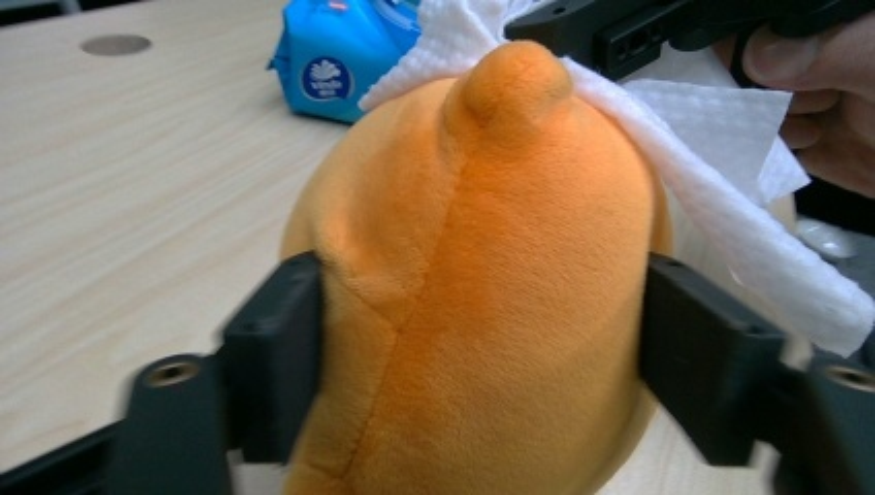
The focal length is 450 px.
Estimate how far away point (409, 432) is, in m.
0.074
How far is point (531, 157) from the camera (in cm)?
7.5
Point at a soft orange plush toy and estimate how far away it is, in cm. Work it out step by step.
Location: (481, 221)
Edges: (325, 269), (644, 269)
Size in the image = 644 − 325 = 319 px
True size ≈ 5.8 cm
Distance from the camera = focal length × true size ÷ size in the image = 450 × 5.8 ÷ 319 = 8.2 cm
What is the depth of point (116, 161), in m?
0.253
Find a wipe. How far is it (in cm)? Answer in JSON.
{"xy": [803, 275], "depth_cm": 9.4}
